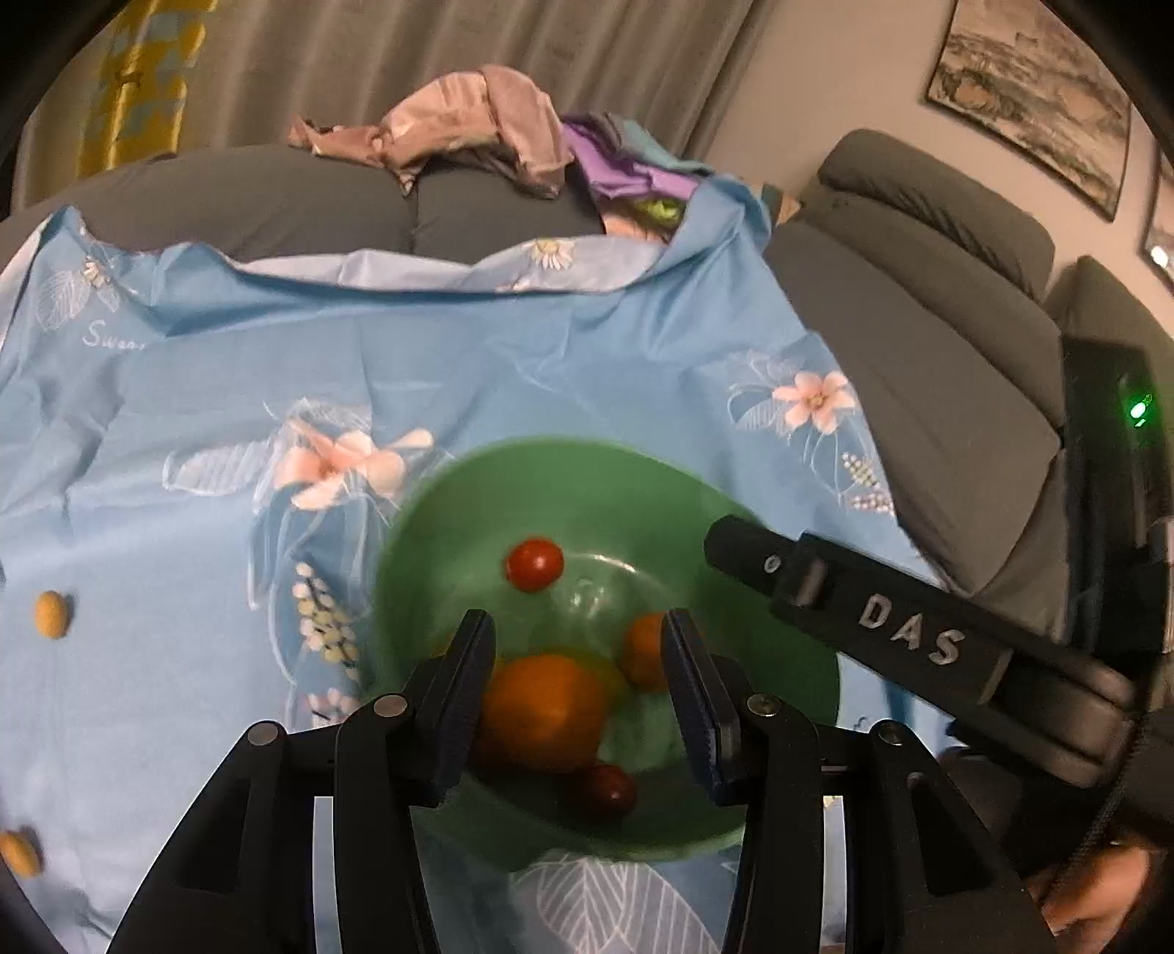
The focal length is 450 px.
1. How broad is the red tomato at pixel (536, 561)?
About 3.3 centimetres.
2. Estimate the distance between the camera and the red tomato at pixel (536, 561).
About 23.9 centimetres.
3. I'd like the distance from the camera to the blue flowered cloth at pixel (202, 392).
About 26.6 centimetres.
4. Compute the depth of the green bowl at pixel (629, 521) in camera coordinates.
About 26.6 centimetres.
